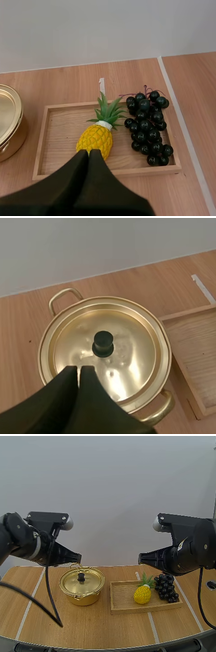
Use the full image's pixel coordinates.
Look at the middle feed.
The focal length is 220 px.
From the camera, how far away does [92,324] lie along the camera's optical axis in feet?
1.002

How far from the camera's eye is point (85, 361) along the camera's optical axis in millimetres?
271

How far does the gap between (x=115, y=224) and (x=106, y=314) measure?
0.164 metres

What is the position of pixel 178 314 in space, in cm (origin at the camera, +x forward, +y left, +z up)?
(37.2, -12.0, 2.1)

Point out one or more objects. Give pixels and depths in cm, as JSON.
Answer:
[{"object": "pot", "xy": [105, 372], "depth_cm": 26.5}, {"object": "knob", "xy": [103, 343], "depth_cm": 25.8}]

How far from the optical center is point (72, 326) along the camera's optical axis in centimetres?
30.4

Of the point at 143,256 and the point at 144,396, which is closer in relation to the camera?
the point at 144,396

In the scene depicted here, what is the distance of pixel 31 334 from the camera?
1.243ft

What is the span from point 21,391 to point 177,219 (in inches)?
15.64

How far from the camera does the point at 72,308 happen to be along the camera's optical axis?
316mm

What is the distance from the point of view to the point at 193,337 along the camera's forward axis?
364mm

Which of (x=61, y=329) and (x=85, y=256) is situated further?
(x=85, y=256)

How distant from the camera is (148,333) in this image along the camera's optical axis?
29.9cm

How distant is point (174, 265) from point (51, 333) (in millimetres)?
313

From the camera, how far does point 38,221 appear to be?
32.0cm

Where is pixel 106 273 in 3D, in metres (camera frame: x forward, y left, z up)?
(0.457, 0.003, 0.110)

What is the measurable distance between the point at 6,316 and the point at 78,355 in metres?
0.203
